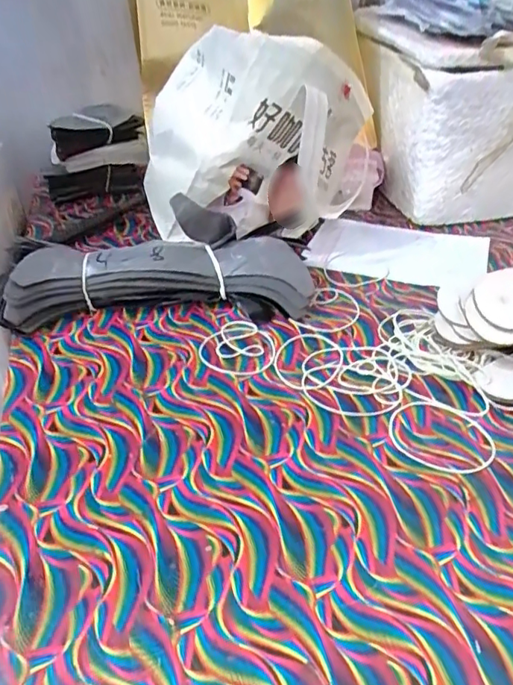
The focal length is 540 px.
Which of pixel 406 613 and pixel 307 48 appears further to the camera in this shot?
pixel 307 48

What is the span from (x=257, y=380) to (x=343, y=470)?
120mm

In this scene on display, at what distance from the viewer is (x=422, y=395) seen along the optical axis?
46.9 cm

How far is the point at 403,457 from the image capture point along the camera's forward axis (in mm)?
418

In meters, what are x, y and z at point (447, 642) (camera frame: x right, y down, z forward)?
(0.107, 0.169, 0.305)

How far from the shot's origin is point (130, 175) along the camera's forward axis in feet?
2.803

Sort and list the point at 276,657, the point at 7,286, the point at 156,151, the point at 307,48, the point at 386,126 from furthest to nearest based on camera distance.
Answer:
the point at 386,126 > the point at 156,151 > the point at 307,48 > the point at 7,286 > the point at 276,657

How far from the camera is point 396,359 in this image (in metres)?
0.506

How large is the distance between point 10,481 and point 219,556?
16.7 centimetres

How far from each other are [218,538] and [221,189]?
1.382ft

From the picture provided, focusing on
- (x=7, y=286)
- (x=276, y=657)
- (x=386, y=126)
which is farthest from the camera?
(x=386, y=126)

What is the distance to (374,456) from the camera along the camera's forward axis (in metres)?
0.415

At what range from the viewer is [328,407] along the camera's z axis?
457 mm

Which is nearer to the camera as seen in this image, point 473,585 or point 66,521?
point 473,585

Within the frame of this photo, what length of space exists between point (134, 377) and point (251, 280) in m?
0.162

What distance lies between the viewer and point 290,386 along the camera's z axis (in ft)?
1.569

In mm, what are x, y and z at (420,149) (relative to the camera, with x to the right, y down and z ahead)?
(217, -256, 721)

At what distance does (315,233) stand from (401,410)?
0.340m

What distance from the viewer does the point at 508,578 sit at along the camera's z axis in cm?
33.7

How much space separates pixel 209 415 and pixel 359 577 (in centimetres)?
17.5

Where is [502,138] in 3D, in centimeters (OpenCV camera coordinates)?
(31.6, -26.1, 69.6)

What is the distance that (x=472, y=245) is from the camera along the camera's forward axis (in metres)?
0.698

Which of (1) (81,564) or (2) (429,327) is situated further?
(2) (429,327)
